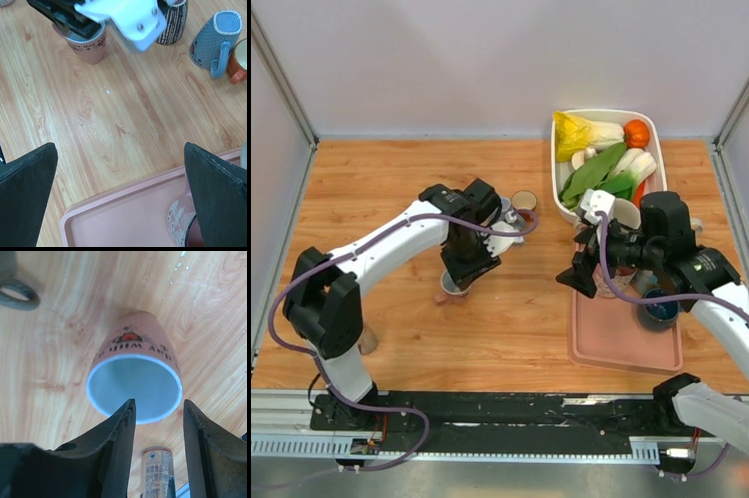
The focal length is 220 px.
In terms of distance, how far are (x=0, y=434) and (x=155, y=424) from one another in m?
0.229

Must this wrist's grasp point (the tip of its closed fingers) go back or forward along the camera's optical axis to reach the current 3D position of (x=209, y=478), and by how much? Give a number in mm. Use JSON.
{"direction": "back", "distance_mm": 81}

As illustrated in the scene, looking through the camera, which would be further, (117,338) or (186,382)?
(186,382)

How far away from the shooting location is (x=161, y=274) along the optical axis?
0.619 feet

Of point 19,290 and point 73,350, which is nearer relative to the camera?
point 19,290

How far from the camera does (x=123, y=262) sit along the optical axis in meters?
0.187

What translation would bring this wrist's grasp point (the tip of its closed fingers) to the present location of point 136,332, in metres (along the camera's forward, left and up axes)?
(0.012, 0.014, 0.049)

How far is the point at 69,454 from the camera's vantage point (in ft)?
0.215

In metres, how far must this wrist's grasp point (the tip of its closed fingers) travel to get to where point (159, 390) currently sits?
0.030

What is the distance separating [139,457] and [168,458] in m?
0.058

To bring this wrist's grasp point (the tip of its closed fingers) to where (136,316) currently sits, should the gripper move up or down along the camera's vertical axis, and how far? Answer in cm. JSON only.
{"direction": "up", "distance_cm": 7.0}

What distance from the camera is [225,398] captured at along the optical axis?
0.273m

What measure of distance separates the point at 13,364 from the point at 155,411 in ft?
0.596

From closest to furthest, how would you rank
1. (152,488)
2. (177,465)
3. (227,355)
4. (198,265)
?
(198,265)
(227,355)
(152,488)
(177,465)

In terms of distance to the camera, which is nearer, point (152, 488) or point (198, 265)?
point (198, 265)

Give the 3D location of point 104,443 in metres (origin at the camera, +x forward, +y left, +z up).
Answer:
(0.078, 0.006, -0.024)

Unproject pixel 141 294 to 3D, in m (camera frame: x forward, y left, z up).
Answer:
(0.202, -0.017, 0.072)

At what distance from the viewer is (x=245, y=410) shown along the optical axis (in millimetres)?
284

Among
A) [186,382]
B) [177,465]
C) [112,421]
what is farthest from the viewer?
[177,465]

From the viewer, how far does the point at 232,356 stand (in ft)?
0.762

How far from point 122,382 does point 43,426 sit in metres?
0.200

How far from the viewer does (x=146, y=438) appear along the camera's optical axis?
34.2cm

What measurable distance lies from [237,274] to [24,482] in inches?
8.26

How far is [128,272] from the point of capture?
0.628ft

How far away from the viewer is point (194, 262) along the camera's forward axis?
0.585 feet

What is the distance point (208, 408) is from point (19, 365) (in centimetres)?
23.6

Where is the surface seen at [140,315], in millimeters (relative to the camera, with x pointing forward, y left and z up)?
(203, -16, 54)
